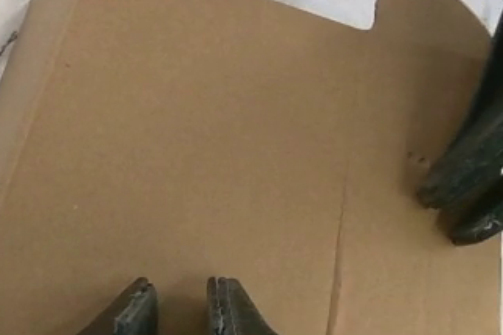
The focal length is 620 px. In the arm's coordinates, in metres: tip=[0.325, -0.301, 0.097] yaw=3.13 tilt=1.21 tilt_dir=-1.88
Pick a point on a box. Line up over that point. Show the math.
Box: pixel (185, 130)
Going straight down, the gripper lands at: (170, 294)
Offset right in the image ~ 0.007 m
Offset up in the image ~ 0.046 m
Image right, in the arm's axes = (cos(yaw), sin(yaw)) = (cos(3.13), sin(3.13)) = (-1.000, 0.012)
Image up, in the arm's axes = (-sin(yaw), cos(yaw)) = (-0.012, -1.000)
Move = offset right * image right + offset up * image up = 0.007 * (-1.000, 0.012) + 0.046 * (-0.012, -1.000) = (-0.008, -0.046) m
Target = tip + move = (0.325, -0.301) + (-0.008, -0.046) = (0.317, -0.347) m
Length of the move = sqrt((-0.008)**2 + (-0.046)**2) = 0.047 m
Lined up before moving (within 0.02 m)? 0.047 >= 0.02, so no
